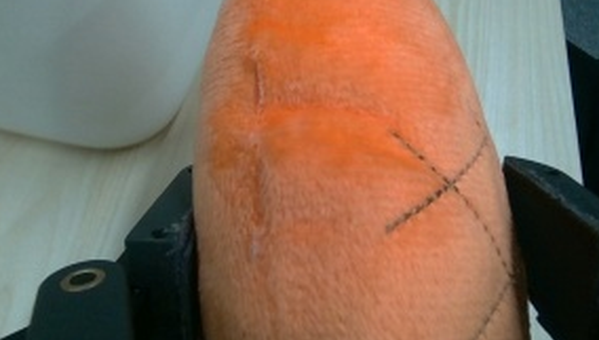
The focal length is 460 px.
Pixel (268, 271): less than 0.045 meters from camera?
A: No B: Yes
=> A: No
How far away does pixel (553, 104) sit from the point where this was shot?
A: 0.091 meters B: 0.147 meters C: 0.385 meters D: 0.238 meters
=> D: 0.238 meters
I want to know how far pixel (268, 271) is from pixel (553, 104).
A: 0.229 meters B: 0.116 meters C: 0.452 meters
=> A: 0.229 meters
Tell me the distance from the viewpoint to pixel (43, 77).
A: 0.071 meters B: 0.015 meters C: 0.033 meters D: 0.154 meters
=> D: 0.154 meters
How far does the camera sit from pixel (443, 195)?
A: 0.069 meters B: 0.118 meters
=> A: 0.069 meters
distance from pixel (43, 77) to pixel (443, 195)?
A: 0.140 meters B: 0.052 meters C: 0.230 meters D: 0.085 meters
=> A: 0.140 meters
